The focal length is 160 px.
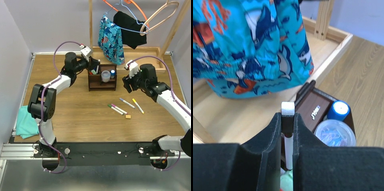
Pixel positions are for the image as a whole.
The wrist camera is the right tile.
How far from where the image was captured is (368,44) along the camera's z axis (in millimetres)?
607

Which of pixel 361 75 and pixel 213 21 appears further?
pixel 361 75

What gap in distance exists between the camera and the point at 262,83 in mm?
350

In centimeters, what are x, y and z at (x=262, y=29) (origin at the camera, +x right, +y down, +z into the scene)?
(-3.3, -8.5, 20.2)

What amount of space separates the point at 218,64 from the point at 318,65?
1.136 ft

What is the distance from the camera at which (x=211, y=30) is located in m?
0.200

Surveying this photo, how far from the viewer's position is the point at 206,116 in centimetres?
38.6

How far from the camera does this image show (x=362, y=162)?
0.031 meters

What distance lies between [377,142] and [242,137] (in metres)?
0.315

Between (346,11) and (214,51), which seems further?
(346,11)

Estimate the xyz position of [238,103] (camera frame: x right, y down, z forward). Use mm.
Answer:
(-129, 21, 411)

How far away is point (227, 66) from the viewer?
239 mm

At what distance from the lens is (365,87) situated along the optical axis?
46.2 centimetres

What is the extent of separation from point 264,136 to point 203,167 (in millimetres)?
60

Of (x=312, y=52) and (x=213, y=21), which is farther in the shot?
(x=312, y=52)

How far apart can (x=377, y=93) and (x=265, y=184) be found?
475mm

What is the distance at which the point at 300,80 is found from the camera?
315mm
